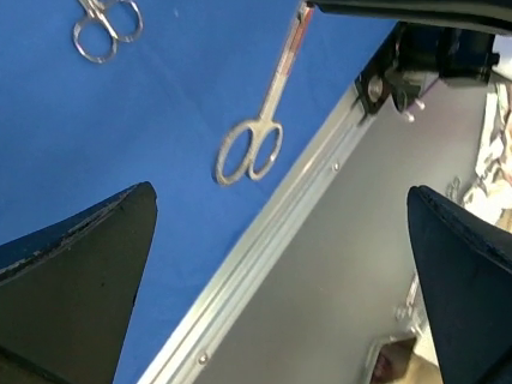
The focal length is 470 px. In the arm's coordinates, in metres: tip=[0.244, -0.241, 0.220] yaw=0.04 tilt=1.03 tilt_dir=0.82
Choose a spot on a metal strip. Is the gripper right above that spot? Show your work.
Metal strip: pixel (196, 339)
Going straight down, the gripper lands at: (33, 114)
Gap right in the picture ≈ 0.112 m
Gap up in the picture ≈ -0.222 m
Picture right, in the arm's axes = (cos(yaw), sin(yaw)) = (cos(0.04), sin(0.04)) = (0.999, 0.040)
Picture up, in the arm's axes = (-sin(yaw), cos(yaw)) = (-0.040, 0.999)
Move = gap right × picture right + gap up × picture up = 0.112 × (0.999, 0.040) + (-0.222) × (-0.040, 0.999) = (0.121, -0.217) m
New position = tip + move = (0.244, -0.241) + (0.121, -0.217) = (0.365, -0.458) m
Length of the move = √(0.121² + (-0.217)²) = 0.248 m
Lined up (within 0.02 m)? 0.248 ≥ 0.02, so no
